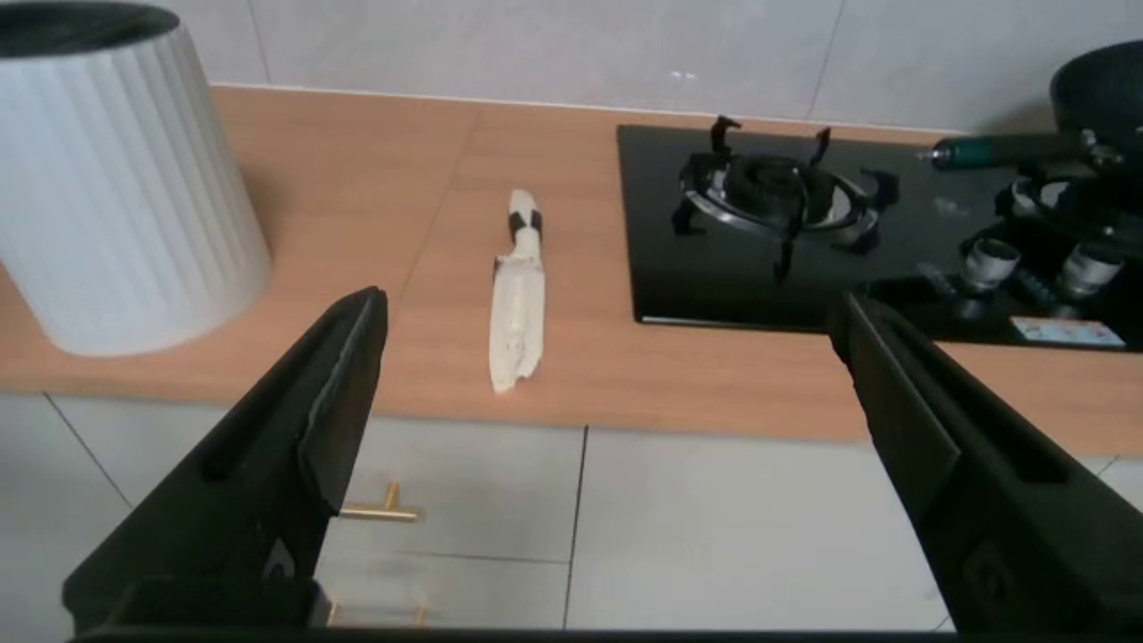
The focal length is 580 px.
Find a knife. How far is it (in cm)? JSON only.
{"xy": [518, 313], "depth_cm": 44.7}
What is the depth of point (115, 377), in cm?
38.9
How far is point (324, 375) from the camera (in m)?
0.098
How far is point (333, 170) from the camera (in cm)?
64.1
